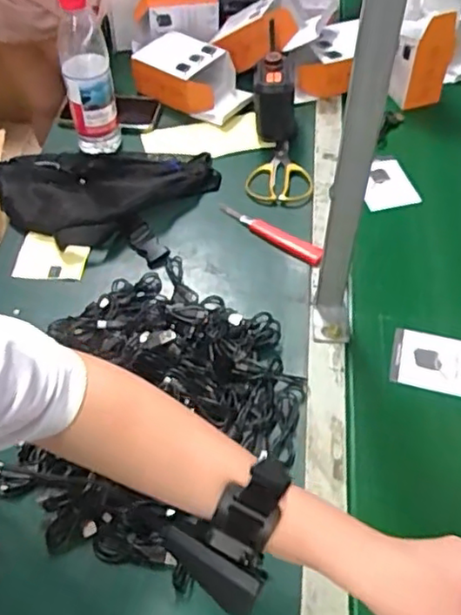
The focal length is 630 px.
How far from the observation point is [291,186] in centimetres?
85.3

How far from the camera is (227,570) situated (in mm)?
389

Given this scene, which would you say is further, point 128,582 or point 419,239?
point 419,239

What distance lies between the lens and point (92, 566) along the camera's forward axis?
0.554m

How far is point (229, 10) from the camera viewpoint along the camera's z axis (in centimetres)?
107.9

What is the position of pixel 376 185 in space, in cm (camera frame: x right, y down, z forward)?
(20.2, -17.0, 87.0)

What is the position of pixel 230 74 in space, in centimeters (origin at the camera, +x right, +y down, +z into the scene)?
(-0.1, -36.4, 97.2)

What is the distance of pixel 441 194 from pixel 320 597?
0.536m

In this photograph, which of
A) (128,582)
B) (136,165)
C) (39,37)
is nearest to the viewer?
(128,582)

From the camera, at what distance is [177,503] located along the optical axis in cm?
39.1

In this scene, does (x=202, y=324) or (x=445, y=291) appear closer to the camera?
(x=202, y=324)

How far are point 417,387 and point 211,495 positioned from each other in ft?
1.187

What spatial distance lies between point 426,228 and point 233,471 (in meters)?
0.539

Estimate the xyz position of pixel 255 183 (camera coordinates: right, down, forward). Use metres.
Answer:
(0.034, -0.170, 0.859)

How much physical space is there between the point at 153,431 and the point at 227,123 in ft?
2.155

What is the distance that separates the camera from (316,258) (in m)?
0.758

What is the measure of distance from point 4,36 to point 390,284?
90.1cm

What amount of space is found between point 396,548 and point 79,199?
1.947 ft

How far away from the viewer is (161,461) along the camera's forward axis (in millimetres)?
375

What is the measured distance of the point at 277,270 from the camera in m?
0.766

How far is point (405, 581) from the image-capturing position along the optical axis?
13.84 inches

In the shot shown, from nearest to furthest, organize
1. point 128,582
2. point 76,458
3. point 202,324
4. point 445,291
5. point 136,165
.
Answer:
point 76,458 < point 128,582 < point 202,324 < point 445,291 < point 136,165
